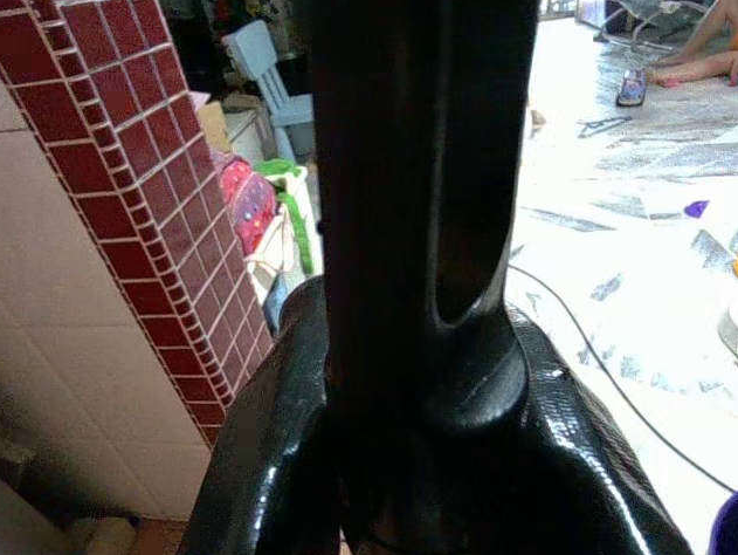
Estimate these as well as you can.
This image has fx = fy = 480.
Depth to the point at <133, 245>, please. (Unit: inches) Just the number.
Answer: 19.8
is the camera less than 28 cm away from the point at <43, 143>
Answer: No
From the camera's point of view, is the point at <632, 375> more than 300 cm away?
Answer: No
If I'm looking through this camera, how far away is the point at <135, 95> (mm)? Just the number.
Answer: 481
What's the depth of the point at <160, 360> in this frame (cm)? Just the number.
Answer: 61.3
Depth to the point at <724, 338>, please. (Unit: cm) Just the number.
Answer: 105.1
